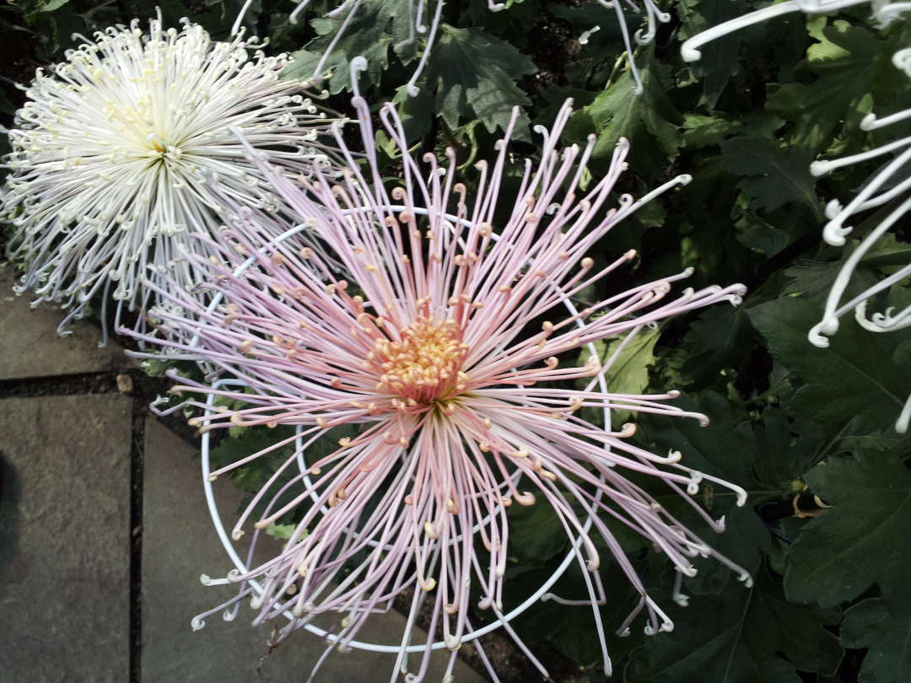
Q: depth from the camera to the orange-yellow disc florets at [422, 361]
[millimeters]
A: roughly 262mm
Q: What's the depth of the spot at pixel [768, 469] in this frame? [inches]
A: roughly 12.0in
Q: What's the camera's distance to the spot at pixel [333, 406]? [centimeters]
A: roughly 26.6cm
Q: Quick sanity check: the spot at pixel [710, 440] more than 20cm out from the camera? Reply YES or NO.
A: YES
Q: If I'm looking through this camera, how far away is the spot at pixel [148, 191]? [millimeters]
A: roughly 342mm
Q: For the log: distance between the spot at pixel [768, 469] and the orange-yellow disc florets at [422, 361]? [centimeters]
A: roughly 13.3cm
